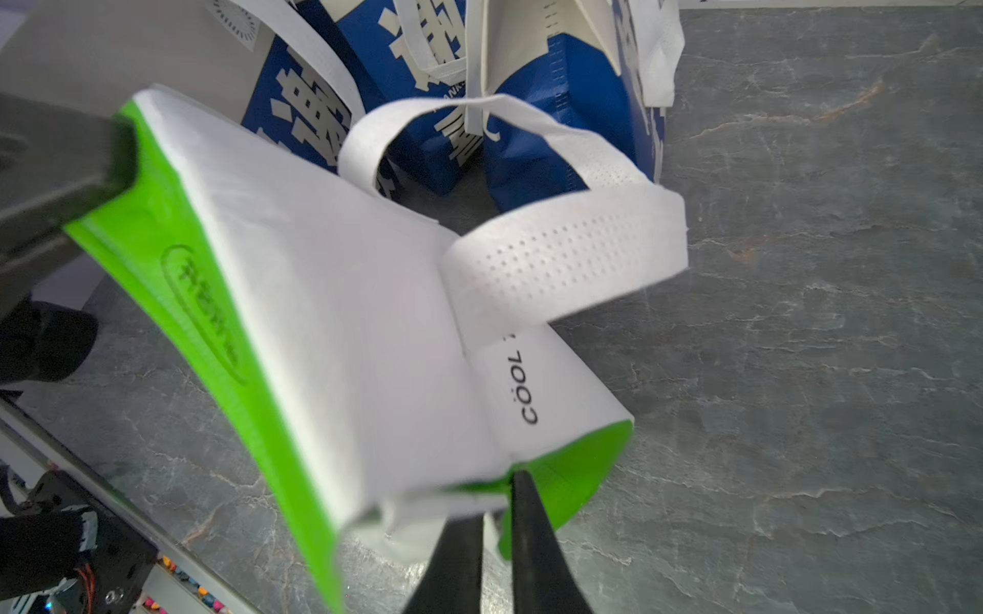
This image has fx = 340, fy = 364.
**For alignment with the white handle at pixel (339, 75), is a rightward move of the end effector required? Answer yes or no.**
no

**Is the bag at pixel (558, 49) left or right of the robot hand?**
Going by the photo, right.

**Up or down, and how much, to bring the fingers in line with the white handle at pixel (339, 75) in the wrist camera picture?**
Jog 110mm up.

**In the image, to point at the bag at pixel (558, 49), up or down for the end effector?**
Up, as the camera sees it.

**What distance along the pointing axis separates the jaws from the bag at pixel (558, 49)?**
Around 170mm to go.

